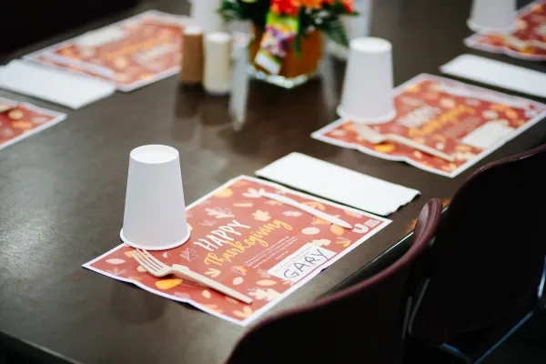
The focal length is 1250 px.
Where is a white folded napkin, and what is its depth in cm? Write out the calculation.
Pixel: (338, 184)
Edges: (256, 171), (409, 202)
Apparent span = √((409 − 256)² + (202 − 171)²) = 156 px
Actual span ≈ 20.4 cm
Depth = focal length × actual span ÷ apparent span = 1250 × 20.4 ÷ 156 = 163.5 cm
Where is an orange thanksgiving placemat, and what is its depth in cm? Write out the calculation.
Pixel: (247, 249)
Edges: (84, 266), (387, 219)
Apparent span = √((387 − 84)² + (266 − 219)²) = 307 px
Actual span ≈ 36.1 cm
Depth = focal length × actual span ÷ apparent span = 1250 × 36.1 ÷ 307 = 147.0 cm
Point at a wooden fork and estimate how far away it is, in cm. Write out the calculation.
Pixel: (184, 273)
Edges: (132, 255), (251, 299)
Apparent span = √((251 − 132)² + (299 − 255)²) = 127 px
Actual span ≈ 14.4 cm
Depth = focal length × actual span ÷ apparent span = 1250 × 14.4 ÷ 127 = 141.7 cm
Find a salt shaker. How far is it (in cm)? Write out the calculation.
Pixel: (217, 63)
Edges: (217, 94), (218, 32)
Apparent span = √((218 − 217)² + (94 − 32)²) = 62 px
Actual span ≈ 9.4 cm
Depth = focal length × actual span ÷ apparent span = 1250 × 9.4 ÷ 62 = 189.5 cm
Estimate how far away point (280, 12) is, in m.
1.862
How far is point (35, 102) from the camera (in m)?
1.878
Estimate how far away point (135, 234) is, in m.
1.468
